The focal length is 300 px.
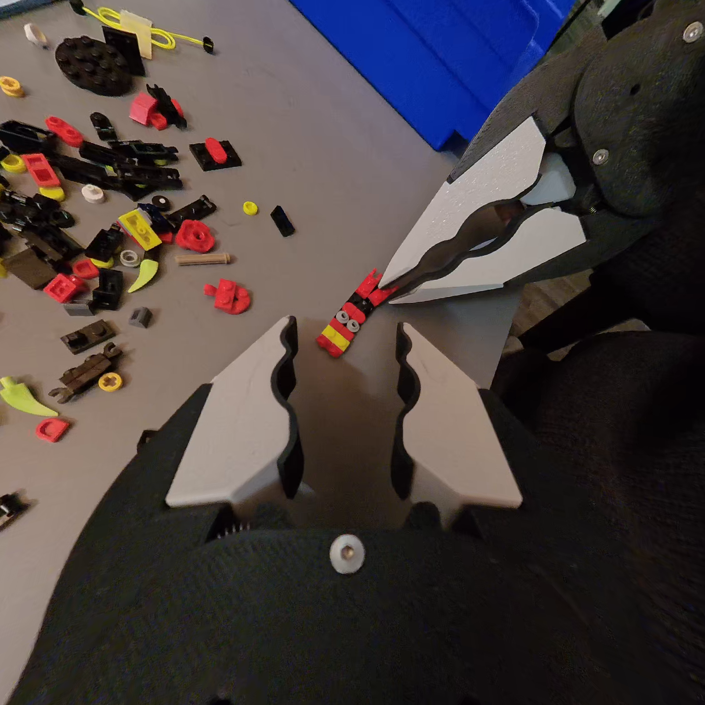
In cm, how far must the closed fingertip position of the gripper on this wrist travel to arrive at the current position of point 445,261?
13.0

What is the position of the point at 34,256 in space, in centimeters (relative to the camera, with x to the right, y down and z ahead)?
(-13.5, -4.1, 12.6)

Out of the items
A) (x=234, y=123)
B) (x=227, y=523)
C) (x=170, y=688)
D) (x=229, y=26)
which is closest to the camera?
(x=170, y=688)

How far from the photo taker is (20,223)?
12.6 centimetres

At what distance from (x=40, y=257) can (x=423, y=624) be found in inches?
7.27

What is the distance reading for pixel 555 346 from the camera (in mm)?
388

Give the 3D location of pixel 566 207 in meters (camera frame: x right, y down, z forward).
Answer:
(0.112, -0.076, 0.155)

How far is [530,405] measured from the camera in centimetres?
21.4

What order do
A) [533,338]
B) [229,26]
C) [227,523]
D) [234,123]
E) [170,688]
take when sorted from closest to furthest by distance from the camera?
[170,688] < [227,523] < [234,123] < [229,26] < [533,338]

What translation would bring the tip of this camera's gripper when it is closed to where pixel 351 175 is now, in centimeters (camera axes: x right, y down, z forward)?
(0.0, -11.9, 7.0)

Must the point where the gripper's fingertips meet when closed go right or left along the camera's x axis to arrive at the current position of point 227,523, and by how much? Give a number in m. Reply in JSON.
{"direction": "left", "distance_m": 0.026}

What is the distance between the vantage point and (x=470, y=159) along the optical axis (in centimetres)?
14.0

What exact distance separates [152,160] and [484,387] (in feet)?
0.81

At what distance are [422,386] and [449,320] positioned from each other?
141 mm

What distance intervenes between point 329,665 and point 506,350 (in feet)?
1.03

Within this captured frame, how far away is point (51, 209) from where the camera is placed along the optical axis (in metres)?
0.13

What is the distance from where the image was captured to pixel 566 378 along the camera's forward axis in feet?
0.72

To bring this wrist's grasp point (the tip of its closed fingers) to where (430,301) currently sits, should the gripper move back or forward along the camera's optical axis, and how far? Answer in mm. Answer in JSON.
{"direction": "forward", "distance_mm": 66}

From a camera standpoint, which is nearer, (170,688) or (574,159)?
(170,688)

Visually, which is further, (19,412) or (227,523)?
(19,412)

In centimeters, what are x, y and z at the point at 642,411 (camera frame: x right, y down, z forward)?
(17.7, 3.6, 18.1)

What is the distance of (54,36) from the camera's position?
0.525 ft

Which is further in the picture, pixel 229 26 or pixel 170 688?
pixel 229 26

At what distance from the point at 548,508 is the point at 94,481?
152 millimetres

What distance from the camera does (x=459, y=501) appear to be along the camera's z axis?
63 mm

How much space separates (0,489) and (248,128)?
224 mm

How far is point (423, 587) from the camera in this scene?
0.152 feet
